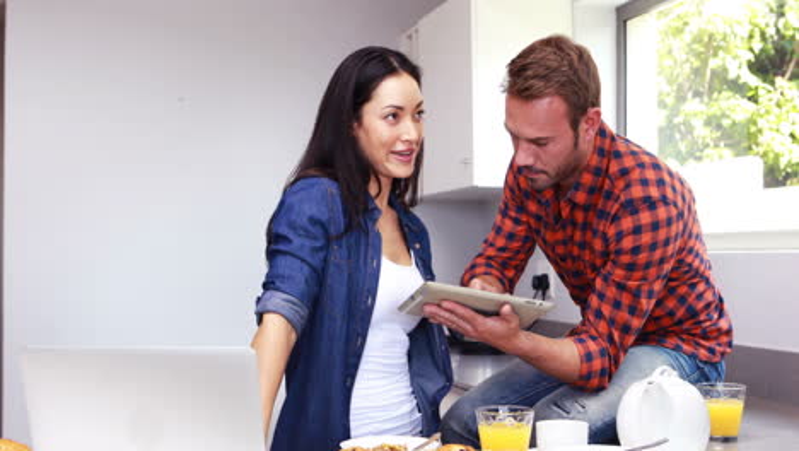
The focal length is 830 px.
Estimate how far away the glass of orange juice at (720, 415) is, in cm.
158.7
